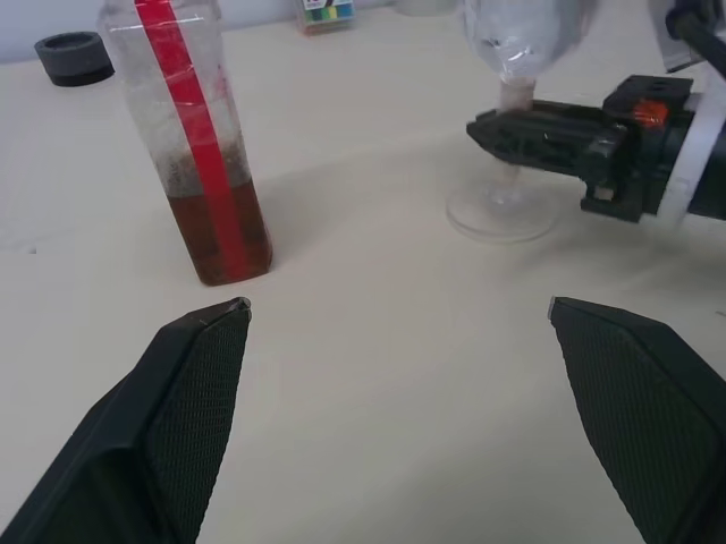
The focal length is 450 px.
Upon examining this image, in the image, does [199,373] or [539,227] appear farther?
[539,227]

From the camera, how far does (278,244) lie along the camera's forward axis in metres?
0.287

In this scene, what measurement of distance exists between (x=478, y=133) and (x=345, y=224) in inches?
4.10

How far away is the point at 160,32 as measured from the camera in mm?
171

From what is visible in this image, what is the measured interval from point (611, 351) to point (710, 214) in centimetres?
15.9

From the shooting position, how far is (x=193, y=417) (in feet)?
0.229

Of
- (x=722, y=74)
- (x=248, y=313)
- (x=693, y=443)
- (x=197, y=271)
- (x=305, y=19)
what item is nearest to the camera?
(x=693, y=443)

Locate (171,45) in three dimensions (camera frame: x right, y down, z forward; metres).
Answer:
(-0.076, -0.090, 0.175)

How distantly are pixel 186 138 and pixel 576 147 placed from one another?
0.177m

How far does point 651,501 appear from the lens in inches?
2.70

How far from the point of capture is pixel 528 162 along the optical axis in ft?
0.747

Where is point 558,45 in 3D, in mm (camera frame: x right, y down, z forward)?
(85, -100, 192)

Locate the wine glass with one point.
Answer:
(516, 67)

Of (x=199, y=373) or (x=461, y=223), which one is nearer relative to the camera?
(x=199, y=373)

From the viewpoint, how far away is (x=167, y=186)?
8.41 inches

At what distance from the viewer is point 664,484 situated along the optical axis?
66 mm

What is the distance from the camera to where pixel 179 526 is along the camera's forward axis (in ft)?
0.213

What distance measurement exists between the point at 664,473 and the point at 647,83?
0.671 ft
